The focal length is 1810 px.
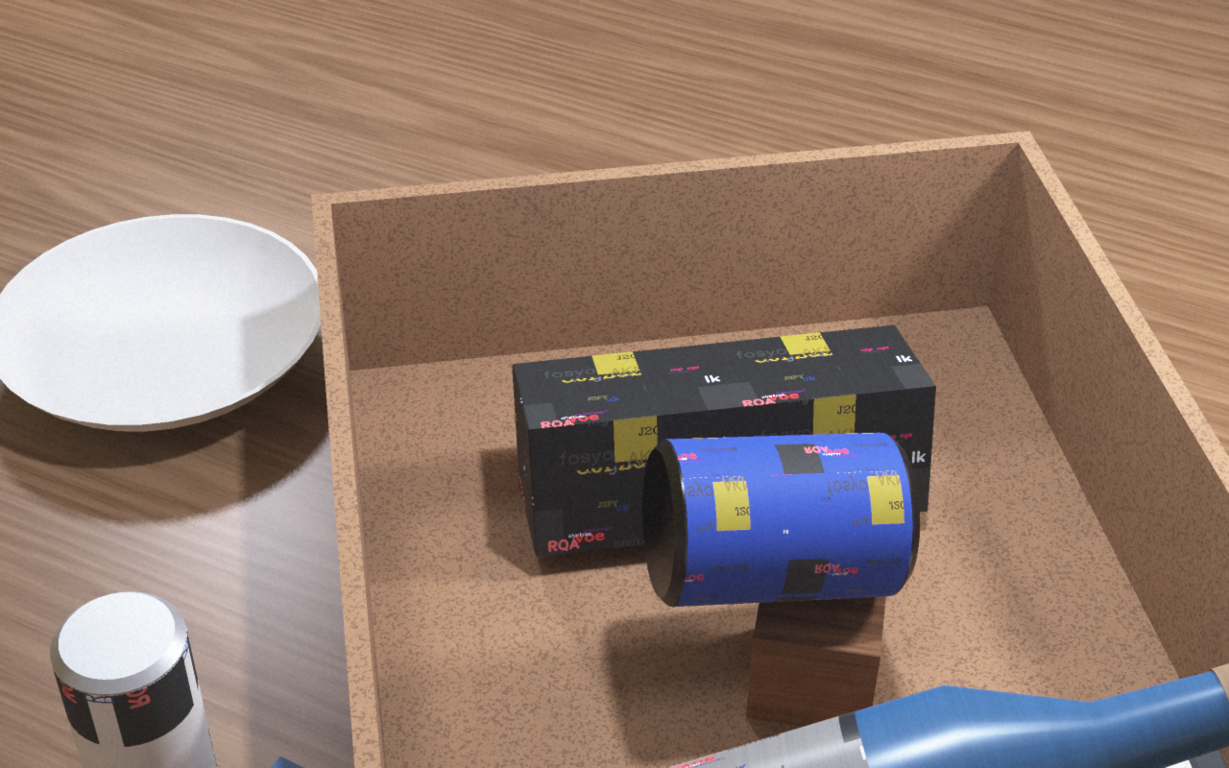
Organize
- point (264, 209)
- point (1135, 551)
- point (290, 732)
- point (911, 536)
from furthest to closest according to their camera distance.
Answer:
point (264, 209), point (1135, 551), point (290, 732), point (911, 536)

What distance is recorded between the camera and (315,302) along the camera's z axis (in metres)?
1.03

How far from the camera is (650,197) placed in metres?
0.99

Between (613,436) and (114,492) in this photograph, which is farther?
(114,492)

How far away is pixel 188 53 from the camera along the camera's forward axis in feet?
4.26

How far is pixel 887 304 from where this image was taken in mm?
1072

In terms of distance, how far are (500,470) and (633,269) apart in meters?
0.14

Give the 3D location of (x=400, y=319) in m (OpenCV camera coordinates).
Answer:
(-0.120, -0.036, 1.018)

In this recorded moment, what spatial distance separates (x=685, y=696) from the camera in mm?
862

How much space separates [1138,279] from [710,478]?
450 mm

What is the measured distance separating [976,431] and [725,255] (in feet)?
0.56

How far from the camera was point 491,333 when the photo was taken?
103.6cm

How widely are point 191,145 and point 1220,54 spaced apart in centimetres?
73.3

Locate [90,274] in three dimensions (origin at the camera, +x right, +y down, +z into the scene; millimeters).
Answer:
(-310, -65, 1074)

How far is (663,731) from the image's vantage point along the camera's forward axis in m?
0.85

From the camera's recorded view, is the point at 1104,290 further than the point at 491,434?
No

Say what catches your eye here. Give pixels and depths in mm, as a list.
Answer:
- bowl [156, 322]: 1066 mm
- box [697, 395]: 898 mm

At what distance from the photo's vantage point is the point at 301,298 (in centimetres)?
105.1
